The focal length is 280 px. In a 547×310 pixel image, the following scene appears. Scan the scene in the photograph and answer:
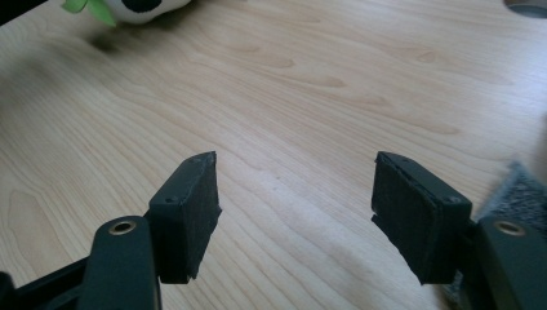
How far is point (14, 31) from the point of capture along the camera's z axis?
0.377 m

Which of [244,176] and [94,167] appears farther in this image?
[94,167]

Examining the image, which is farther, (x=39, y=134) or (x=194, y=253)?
(x=39, y=134)

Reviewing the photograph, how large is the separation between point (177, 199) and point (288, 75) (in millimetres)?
185

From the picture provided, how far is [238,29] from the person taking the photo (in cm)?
28.6

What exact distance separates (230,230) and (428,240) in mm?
118

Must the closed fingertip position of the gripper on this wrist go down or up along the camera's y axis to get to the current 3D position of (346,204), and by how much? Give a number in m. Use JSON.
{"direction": "down", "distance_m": 0.022}

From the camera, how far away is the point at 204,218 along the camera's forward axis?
0.270 ft

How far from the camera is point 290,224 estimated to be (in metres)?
0.161

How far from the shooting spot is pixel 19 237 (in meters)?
0.189

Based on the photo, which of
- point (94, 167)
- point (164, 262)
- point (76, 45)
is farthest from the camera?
point (76, 45)

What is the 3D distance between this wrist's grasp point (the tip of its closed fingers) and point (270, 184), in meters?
0.068

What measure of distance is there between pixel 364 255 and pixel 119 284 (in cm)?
12.5

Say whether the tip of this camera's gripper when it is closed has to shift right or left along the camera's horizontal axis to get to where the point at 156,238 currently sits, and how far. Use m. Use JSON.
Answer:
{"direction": "left", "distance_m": 0.037}

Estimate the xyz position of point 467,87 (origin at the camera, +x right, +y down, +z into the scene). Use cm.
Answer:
(13.6, -4.7, 19.4)

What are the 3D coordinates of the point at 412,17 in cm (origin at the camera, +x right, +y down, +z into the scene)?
(12.4, -12.2, 24.8)

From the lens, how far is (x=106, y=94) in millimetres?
262

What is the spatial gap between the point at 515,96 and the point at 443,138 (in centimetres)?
6.0

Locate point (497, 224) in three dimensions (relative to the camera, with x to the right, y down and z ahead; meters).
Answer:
(0.051, 0.016, 0.063)

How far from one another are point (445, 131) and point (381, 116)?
0.132ft

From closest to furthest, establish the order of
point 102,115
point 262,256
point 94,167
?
1. point 262,256
2. point 94,167
3. point 102,115

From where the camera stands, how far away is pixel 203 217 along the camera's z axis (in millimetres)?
81

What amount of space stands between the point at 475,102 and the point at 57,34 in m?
0.456

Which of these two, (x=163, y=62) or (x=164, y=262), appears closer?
(x=164, y=262)

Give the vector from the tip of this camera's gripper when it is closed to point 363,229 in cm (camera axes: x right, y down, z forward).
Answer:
(4.0, 3.4, 4.0)

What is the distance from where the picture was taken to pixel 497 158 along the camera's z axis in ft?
0.532

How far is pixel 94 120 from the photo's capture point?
244mm
